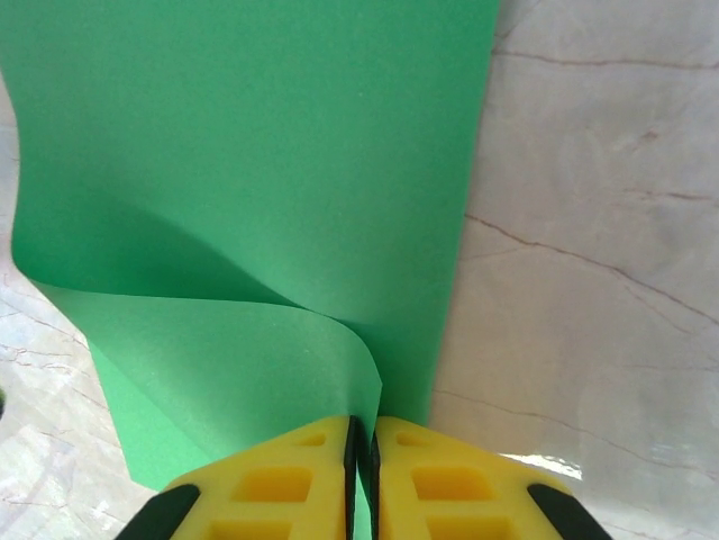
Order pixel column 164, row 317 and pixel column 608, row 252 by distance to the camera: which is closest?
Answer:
Pixel column 608, row 252.
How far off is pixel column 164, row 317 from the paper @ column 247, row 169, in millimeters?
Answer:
45 mm.
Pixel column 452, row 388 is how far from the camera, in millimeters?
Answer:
83 mm.
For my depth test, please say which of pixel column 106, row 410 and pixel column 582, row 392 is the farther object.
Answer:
Pixel column 106, row 410.
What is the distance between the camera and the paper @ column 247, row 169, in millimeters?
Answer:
76 mm.
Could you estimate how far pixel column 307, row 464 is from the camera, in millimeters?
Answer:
69 mm.
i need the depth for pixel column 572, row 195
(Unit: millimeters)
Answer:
61 mm.
